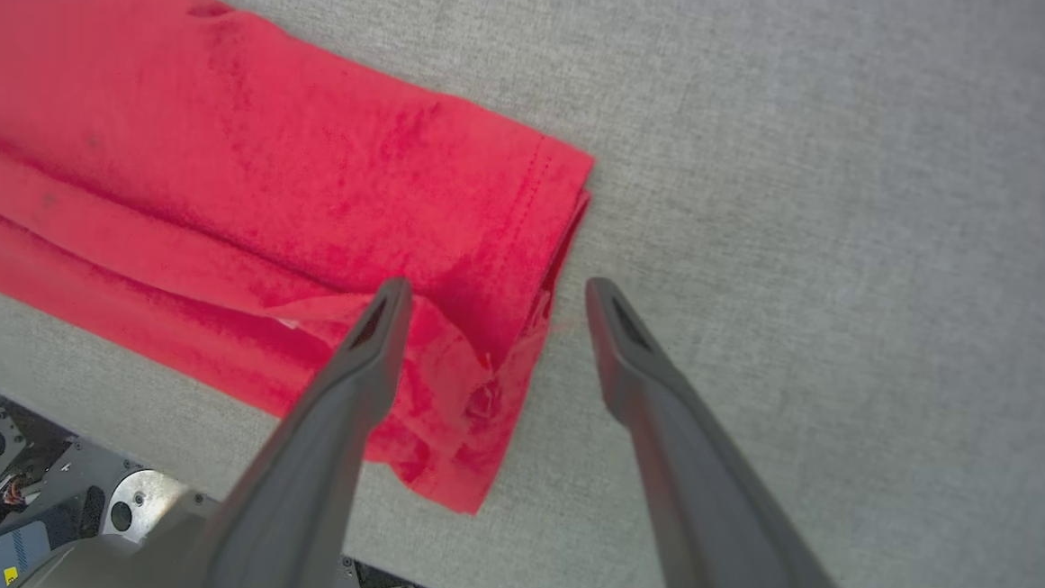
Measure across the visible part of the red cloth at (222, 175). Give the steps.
Physical size ≈ 12.5 cm
Edges: (145, 356), (284, 32)
Size in pixels = sqrt((284 - 145)^2 + (356 - 32)^2) = 353 px
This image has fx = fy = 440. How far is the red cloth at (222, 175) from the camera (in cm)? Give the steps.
Depth = focal length * physical size / size in pixels = 440 * 12.5 / 353 = 15.6 cm
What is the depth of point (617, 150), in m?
0.141
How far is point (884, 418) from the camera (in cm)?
13.6
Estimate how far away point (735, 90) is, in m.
0.138
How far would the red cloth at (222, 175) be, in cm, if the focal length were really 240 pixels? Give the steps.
Depth = focal length * physical size / size in pixels = 240 * 12.5 / 353 = 8.5 cm
